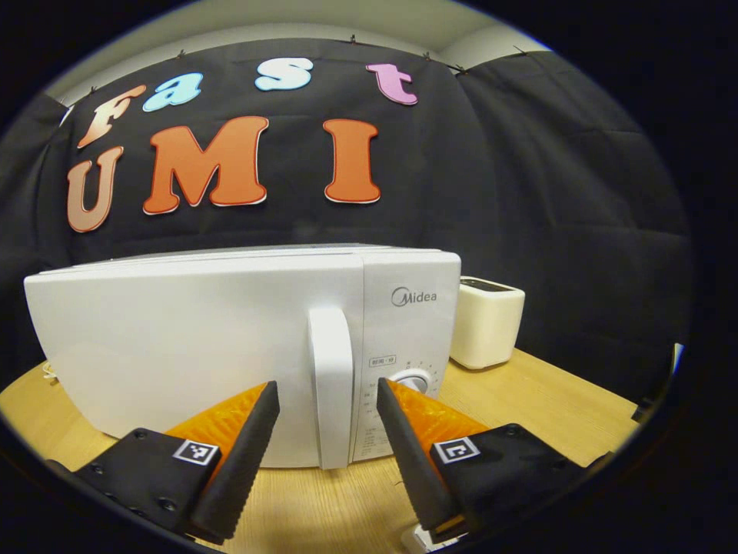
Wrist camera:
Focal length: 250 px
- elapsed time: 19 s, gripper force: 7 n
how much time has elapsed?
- 19 seconds
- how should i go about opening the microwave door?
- grip the vertical handle and pull gently
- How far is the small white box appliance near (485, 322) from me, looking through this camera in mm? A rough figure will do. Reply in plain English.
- The distance between the camera and the small white box appliance near (485, 322) comes out to 380 millimetres.
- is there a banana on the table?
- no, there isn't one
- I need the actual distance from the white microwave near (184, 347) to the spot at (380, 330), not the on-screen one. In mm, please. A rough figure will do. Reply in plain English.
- A string stretched from the white microwave near (184, 347) to the spot at (380, 330) would measure 125 millimetres.
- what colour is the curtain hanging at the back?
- the curtain is black.
